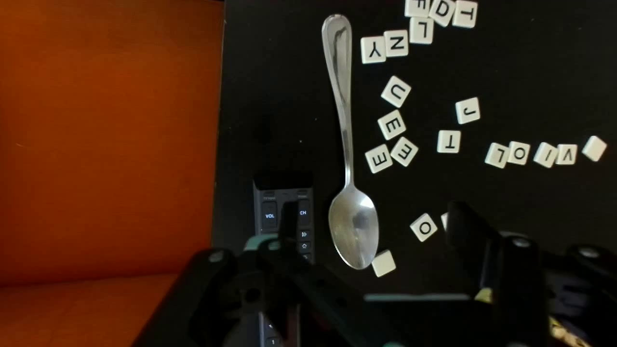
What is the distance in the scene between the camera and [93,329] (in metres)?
0.563

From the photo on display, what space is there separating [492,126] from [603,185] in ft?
0.465

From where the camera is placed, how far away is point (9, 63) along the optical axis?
1.937 ft

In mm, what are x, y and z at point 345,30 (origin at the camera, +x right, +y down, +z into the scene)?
(26, -109, 265)

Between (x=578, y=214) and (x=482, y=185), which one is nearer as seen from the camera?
(x=482, y=185)

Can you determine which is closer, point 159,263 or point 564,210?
point 564,210

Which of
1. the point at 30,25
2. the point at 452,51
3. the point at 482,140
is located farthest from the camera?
the point at 30,25

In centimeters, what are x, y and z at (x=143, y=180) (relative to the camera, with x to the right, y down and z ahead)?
(-31.5, 0.8, 66.8)

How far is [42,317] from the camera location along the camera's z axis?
0.581m

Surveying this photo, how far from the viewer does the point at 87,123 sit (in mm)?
630

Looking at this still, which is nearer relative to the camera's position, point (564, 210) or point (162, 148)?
point (564, 210)

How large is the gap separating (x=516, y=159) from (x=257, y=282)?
29.0 centimetres

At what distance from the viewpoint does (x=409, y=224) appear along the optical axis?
30.6 cm

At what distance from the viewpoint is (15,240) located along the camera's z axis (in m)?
0.643

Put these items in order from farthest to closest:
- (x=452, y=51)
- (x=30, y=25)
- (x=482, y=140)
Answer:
1. (x=30, y=25)
2. (x=482, y=140)
3. (x=452, y=51)

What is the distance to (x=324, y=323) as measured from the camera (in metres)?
0.083

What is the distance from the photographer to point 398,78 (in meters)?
0.281

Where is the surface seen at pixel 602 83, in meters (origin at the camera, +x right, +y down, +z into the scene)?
(0.265, -0.084, 0.321)

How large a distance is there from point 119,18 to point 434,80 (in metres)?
0.573

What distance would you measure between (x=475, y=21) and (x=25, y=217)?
76.4 cm

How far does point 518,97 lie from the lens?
1.005ft

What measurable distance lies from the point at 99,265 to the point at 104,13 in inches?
18.09

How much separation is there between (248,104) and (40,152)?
22.11 inches
